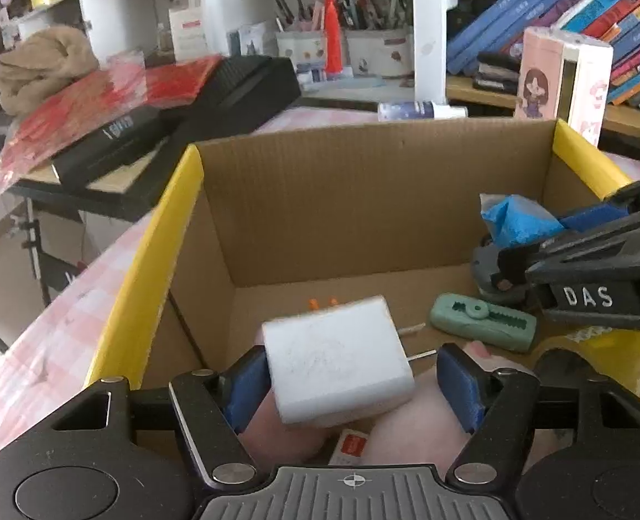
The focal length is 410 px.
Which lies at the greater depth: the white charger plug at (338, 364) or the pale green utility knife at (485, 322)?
pale green utility knife
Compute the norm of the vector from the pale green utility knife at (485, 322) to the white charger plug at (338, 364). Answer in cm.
14
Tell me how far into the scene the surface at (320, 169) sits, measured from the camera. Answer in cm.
24
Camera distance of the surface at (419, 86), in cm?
51
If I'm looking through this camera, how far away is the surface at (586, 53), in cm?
24
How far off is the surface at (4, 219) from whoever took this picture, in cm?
194
